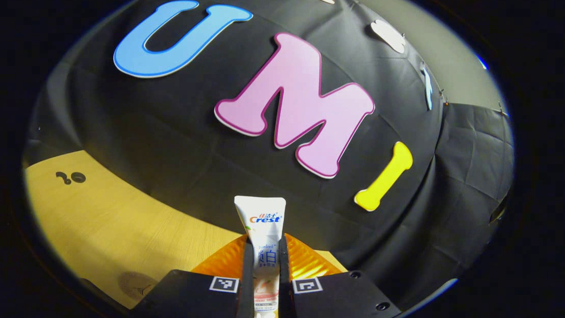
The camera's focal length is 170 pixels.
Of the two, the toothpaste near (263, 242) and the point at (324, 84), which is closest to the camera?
the toothpaste near (263, 242)

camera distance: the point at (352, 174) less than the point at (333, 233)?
yes

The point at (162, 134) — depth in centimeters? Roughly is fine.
approximately 30 centimetres

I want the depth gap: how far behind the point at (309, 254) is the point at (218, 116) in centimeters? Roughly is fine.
approximately 22 centimetres

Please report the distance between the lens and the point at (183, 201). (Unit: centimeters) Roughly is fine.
approximately 37 centimetres

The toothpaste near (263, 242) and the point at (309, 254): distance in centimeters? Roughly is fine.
approximately 4 centimetres

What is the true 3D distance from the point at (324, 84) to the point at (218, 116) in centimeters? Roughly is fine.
approximately 27 centimetres

